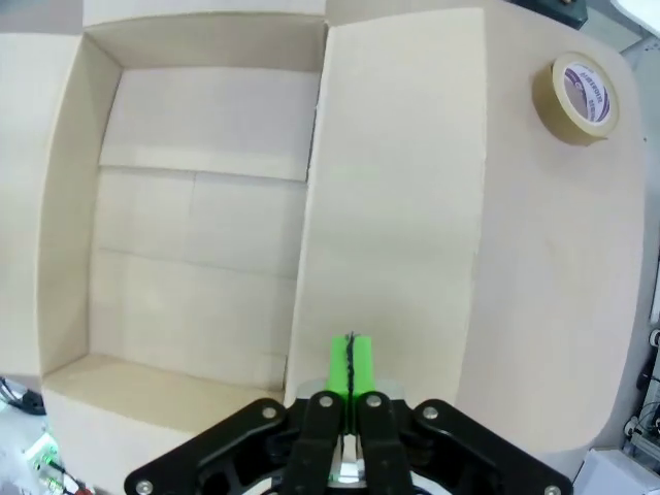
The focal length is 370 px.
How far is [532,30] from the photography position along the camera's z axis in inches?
14.61

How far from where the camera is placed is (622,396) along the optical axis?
1.322 m

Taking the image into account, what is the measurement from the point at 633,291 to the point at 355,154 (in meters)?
0.445

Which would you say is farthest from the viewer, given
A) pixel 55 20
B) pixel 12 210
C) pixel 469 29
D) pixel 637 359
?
pixel 637 359

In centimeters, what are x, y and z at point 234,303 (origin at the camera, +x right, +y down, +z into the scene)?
(-10.0, 4.9, 37.3)

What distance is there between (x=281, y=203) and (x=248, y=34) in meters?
0.174

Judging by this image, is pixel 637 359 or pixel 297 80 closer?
pixel 297 80

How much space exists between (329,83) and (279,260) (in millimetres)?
182

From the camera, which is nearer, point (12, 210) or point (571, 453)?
point (12, 210)

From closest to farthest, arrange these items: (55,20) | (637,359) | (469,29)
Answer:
(469,29)
(55,20)
(637,359)

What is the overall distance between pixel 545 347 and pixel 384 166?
31.5 centimetres

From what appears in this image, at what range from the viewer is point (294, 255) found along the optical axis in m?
0.374

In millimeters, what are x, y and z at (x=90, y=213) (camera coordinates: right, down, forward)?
(-273, -48, 355)

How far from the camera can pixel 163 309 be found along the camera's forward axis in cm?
37.0

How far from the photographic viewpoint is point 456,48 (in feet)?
0.694

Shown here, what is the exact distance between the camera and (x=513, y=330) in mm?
383

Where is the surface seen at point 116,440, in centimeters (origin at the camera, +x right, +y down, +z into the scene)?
(-20.0, 17.2, 27.1)

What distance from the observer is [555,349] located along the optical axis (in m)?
0.386

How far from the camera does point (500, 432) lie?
0.386 meters

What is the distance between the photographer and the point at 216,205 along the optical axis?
370 millimetres

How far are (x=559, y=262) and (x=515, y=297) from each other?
0.075 meters

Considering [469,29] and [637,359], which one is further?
[637,359]

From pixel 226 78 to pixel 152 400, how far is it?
34.3cm
